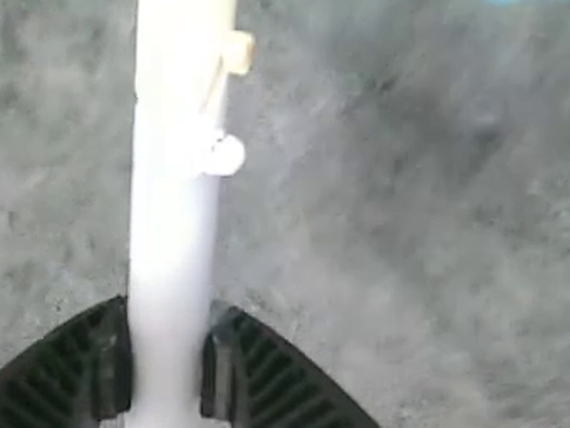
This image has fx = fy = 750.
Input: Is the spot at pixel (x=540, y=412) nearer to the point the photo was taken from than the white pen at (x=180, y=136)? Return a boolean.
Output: false
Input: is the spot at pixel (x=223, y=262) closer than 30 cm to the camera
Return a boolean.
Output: true
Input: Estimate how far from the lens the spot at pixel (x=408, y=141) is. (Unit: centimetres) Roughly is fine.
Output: about 19 cm
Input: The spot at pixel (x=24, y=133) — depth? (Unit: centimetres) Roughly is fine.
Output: about 18 cm
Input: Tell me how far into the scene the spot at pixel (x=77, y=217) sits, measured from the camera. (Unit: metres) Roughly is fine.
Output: about 0.19 m
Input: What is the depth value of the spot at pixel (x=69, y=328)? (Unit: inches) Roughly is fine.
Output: about 5 in
